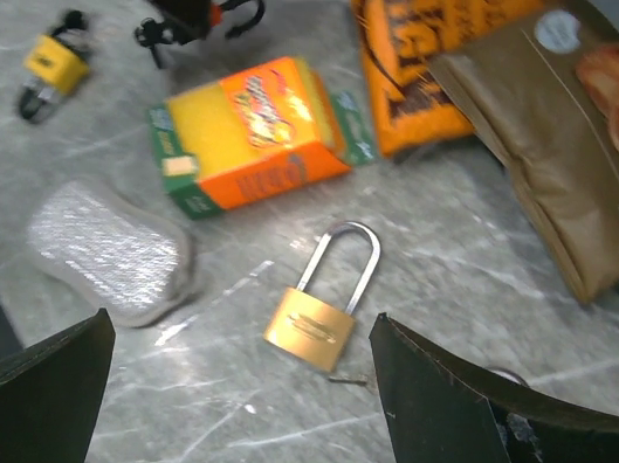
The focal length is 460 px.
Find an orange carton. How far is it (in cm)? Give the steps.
Pixel: (252, 136)
Opposite edges: (238, 73), (277, 193)
Apparent size = √((277 - 238)² + (193 - 73)²) = 126 px
Real size ≈ 9.4 cm
Distance from the camera = focal length × real size / apparent size = 460 × 9.4 / 126 = 34.3 cm
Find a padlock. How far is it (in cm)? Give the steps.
Pixel: (309, 329)
Opposite edges: (296, 356), (364, 225)
Apparent size = √((364 - 296)² + (356 - 225)²) = 148 px
Real size ≈ 11.4 cm
Distance from the camera = focal length × real size / apparent size = 460 × 11.4 / 148 = 35.4 cm
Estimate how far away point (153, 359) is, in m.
0.371
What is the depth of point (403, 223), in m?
0.360
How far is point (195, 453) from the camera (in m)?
0.351
